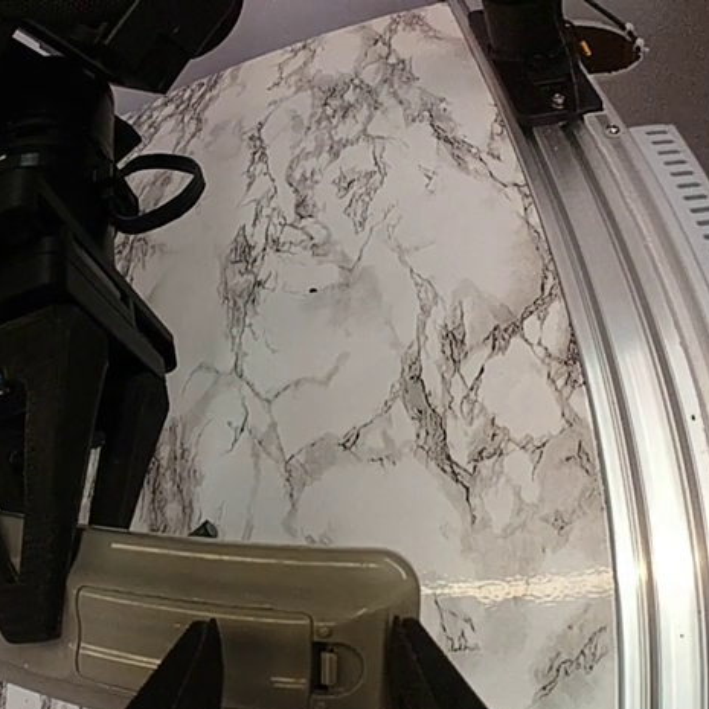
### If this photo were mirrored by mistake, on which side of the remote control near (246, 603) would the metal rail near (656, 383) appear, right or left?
left

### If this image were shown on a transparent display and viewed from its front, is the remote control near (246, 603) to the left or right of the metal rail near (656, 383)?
left

